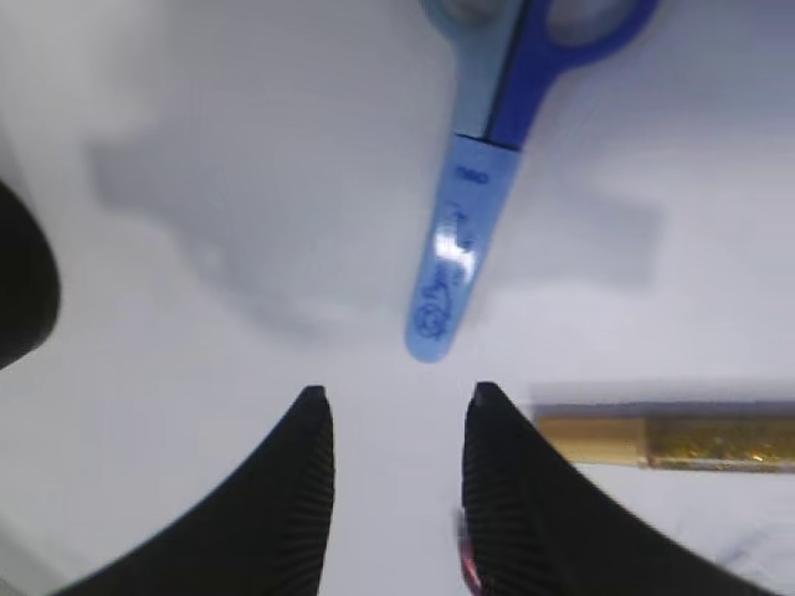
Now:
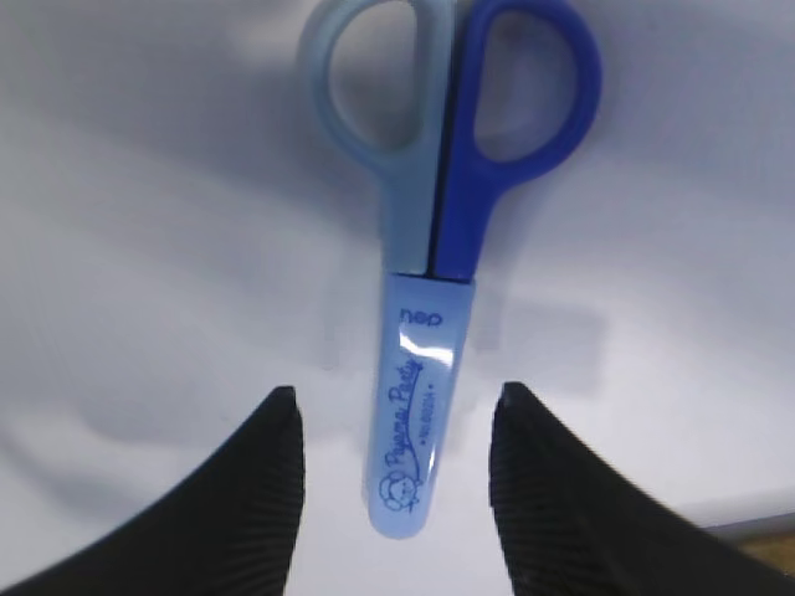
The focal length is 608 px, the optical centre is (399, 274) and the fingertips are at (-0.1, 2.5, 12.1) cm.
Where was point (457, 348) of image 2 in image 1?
[499, 208]
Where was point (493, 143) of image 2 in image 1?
[563, 29]
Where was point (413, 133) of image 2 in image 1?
[494, 14]
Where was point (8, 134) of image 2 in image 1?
out of view
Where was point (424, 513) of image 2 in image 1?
[448, 344]
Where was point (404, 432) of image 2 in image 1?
[442, 273]
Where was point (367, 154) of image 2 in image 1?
[453, 31]
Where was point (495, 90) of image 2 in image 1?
out of view
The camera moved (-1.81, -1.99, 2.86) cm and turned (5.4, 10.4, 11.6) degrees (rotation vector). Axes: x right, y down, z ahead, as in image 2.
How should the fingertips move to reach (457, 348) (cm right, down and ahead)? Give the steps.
Match in image 1: (499, 208)
Lens distortion: small
Corrected for the turn = (499, 208) rotated by (-5.4, -10.4, -11.6) degrees = (379, 258)
Disparity in y = 258 - 348 = -90 px
Pixels from centre = 258 - 274 = -16 px
Depth = (focal length * move down - pixels from centre * move ahead) / disparity = (608 * (-1.99) - (-16) * 2.86) / (-90) = (-1209.92 - (-45.76)) / (-90) = -1164.16 / (-90) = 12.9 cm
Right of the camera = (x - centre x) * depth / focal length = (457 - 399) * 12.9 / 608 = 1.2 cm
Down from the camera = (y - centre y) * depth / focal length = (348 - 274) * 12.9 / 608 = 1.6 cm
From the fingertips = (right, down, depth) - fingertips = (1.2, 1.6, 12.9) - (-0.1, 2.5, 12.1) = (1.3, -0.9, 0.8) cm
Between the fingers? maybe
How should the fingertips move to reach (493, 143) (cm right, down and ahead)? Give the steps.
Match in image 1: (563, 29)
Lens distortion: small
Corrected for the turn = (563, 29) rotated by (-5.4, -10.4, -11.6) degrees = (403, 83)
Disparity in x = 403 - 493 = -90 px
Pixels from centre = 403 - 399 = 4 px
Depth = (focal length * move right - pixels from centre * move ahead) / disparity = (608 * (-1.81) - 4 * 2.86) / (-90) = (-1100.48 - 11.44) / (-90) = -1111.92 / (-90) = 12.4 cm
Right of the camera = (x - centre x) * depth / focal length = (493 - 399) * 12.4 / 608 = 1.9 cm
Down from the camera = (y - centre y) * depth / focal length = (143 - 274) * 12.4 / 608 = -2.7 cm
From the fingertips = (right, down, depth) - fingertips = (1.9, -2.7, 12.4) - (-0.1, 2.5, 12.1) = (2.0, -5.2, 0.3) cm
Between the fingers? no
